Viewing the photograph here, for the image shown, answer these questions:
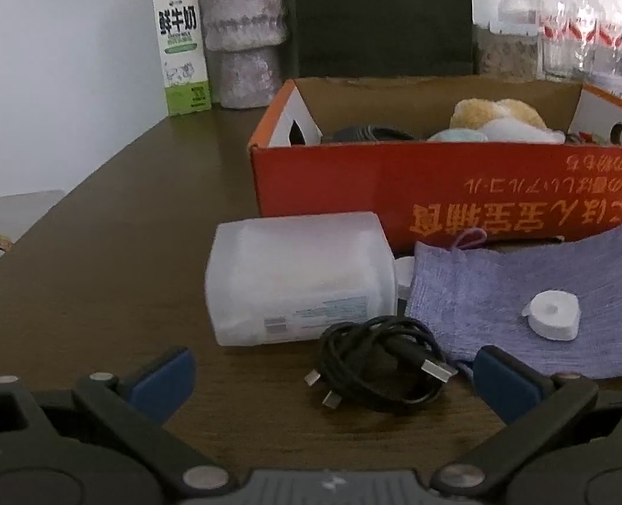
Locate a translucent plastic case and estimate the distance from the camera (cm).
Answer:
(296, 280), 18.9 cm

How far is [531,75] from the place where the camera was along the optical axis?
0.567 meters

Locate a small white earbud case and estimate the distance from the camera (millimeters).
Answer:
(553,315), 182 millimeters

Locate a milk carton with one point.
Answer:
(181,46)

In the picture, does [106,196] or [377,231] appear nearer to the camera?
[377,231]

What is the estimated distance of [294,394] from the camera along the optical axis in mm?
184

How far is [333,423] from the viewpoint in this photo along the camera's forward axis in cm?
16.8

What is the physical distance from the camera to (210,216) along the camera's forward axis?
337 millimetres

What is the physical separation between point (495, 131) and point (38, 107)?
2.939ft

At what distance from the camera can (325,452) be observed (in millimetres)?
157

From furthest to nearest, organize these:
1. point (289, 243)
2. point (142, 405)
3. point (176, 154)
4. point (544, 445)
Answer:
1. point (176, 154)
2. point (289, 243)
3. point (142, 405)
4. point (544, 445)

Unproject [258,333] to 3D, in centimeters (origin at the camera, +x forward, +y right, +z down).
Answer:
(19.1, -2.3, 3.6)

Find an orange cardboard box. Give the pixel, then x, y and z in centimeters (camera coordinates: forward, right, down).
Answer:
[478, 191], at (23.2, 9.4, -3.4)

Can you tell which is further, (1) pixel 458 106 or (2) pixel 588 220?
(1) pixel 458 106

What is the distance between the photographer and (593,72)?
54.8 centimetres

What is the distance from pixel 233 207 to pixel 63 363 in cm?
18.6

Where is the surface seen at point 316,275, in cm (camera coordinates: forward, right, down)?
(19.0, 0.2, 1.0)

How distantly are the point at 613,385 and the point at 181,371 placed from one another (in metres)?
0.179

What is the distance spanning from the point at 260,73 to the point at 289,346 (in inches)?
20.57

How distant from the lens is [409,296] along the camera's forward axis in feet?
0.672

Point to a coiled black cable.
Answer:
(380, 370)

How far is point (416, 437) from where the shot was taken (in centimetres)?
15.8
